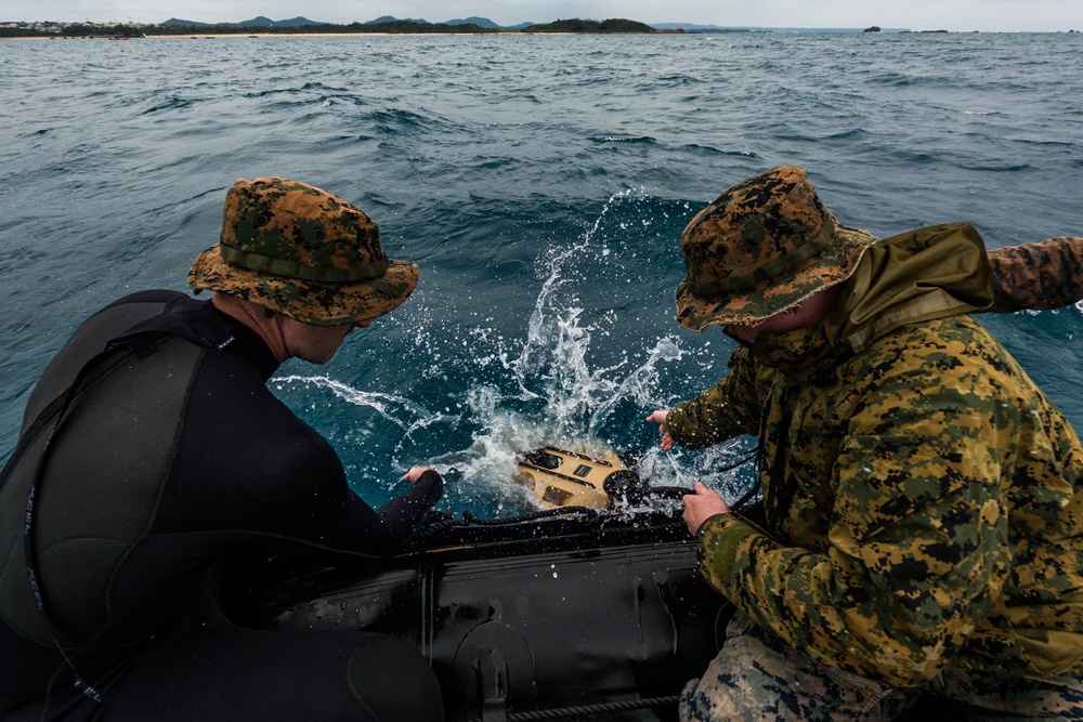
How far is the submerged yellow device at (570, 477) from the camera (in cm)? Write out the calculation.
Edge pixels: (515, 477), (640, 479)
True span ≈ 33.8 cm
Span in pixels = √((640 − 515)² + (479 − 477)²) = 125 px
Focal length ≈ 610 px
Distance from the camera = focal length × true span / span in pixels = 610 × 33.8 / 125 = 164.9 cm
